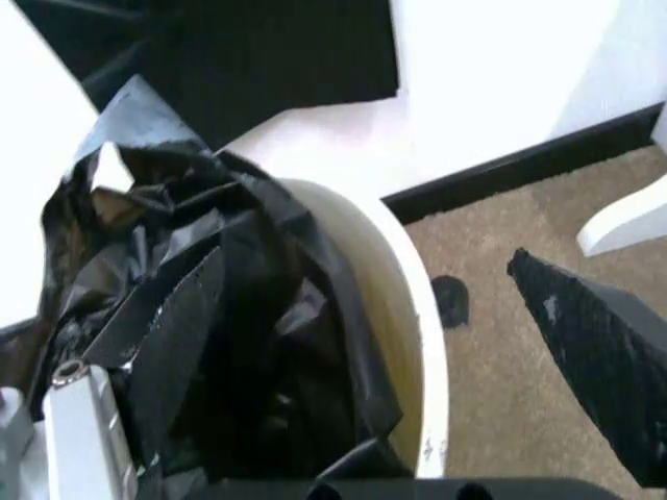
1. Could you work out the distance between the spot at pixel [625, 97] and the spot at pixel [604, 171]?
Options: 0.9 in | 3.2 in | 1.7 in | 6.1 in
3.2 in
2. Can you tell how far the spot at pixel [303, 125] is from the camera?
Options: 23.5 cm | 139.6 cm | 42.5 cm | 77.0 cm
42.5 cm
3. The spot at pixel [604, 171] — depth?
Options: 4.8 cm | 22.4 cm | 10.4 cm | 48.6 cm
48.6 cm
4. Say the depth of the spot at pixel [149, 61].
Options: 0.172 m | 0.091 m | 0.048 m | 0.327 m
0.327 m
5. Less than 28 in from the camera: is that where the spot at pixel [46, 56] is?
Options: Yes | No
Yes
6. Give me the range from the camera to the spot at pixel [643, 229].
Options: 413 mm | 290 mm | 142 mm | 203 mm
413 mm
